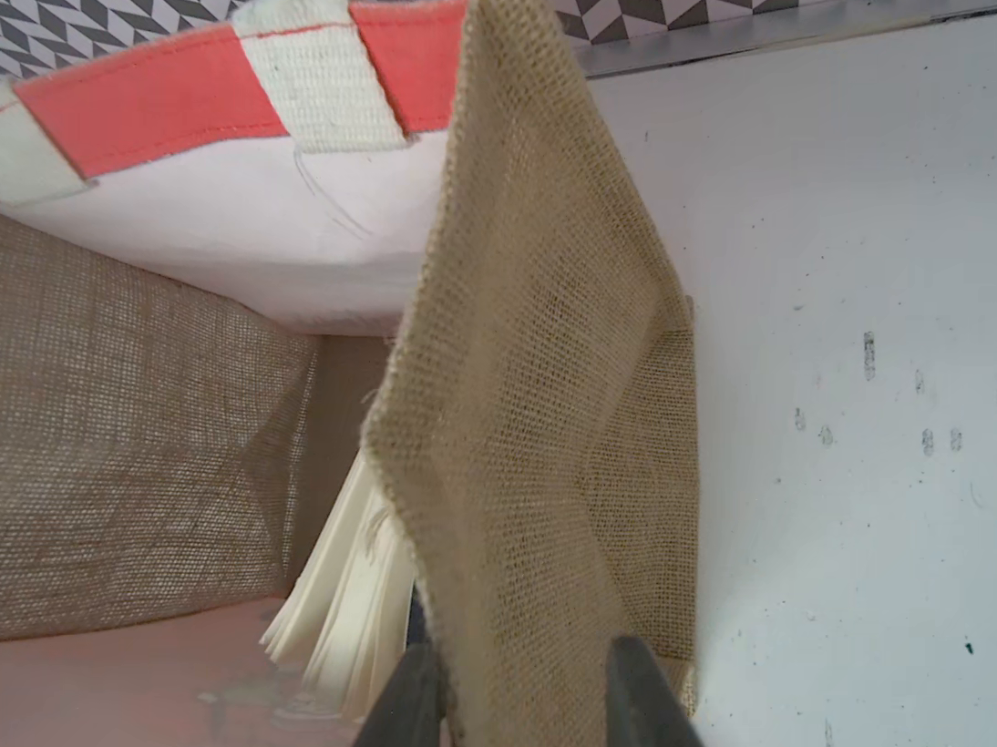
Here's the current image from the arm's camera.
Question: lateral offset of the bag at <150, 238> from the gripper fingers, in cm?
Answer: left: 12.8cm

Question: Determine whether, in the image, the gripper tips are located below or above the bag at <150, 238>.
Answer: below

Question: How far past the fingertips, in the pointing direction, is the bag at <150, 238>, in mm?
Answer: 170mm

